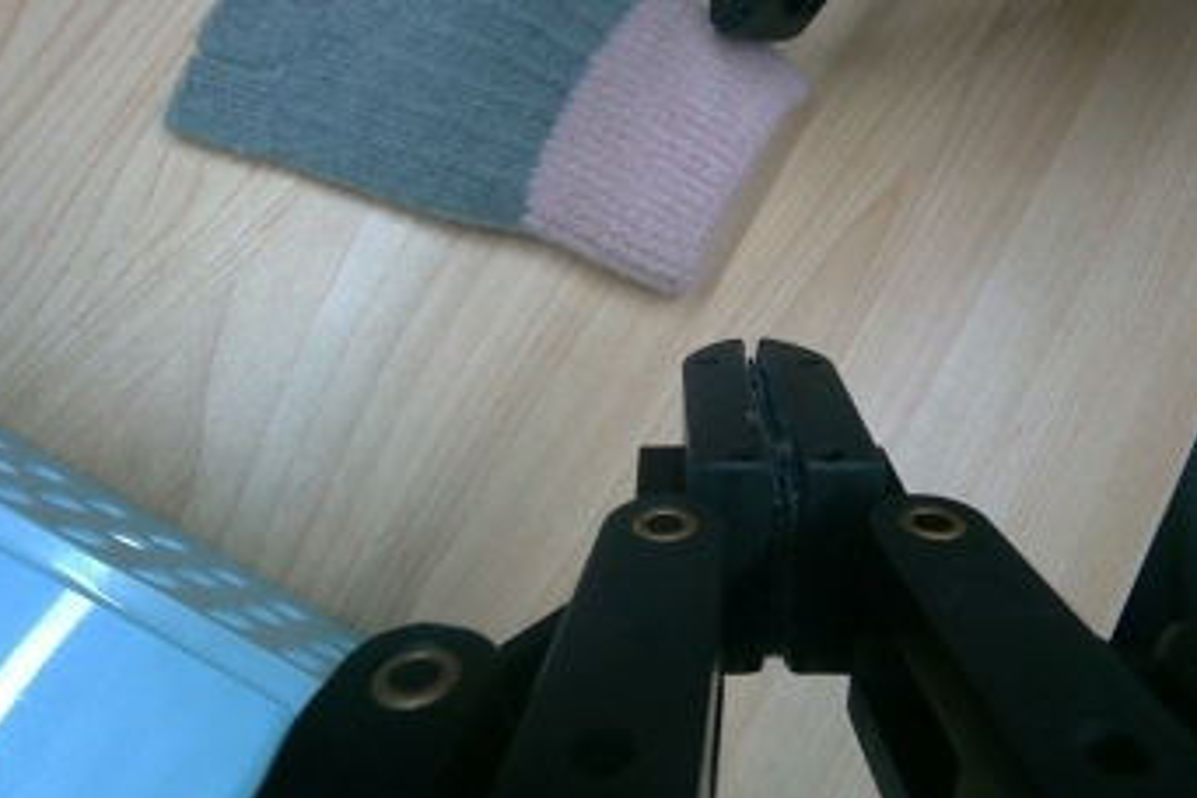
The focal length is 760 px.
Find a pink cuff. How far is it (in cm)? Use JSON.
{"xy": [659, 148], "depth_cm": 21.2}
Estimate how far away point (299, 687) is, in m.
0.11
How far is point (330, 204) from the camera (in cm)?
20.5
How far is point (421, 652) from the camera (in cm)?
6.3
